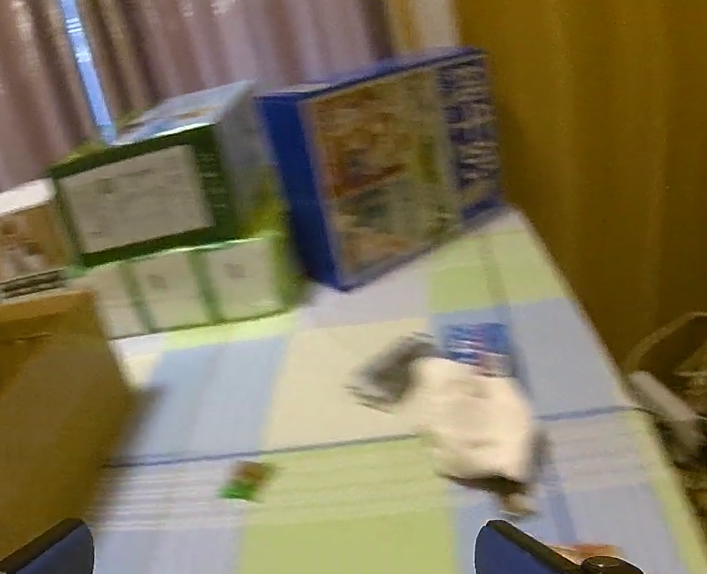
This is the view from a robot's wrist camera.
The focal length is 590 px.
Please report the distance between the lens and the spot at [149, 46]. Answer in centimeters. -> 148.4 centimeters
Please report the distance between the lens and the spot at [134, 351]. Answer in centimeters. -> 65.3 centimeters
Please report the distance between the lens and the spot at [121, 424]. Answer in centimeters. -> 53.3 centimeters
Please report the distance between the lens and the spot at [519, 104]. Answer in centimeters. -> 79.1 centimeters
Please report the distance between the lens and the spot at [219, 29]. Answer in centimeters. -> 146.6 centimeters
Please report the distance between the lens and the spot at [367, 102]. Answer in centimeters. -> 62.9 centimeters
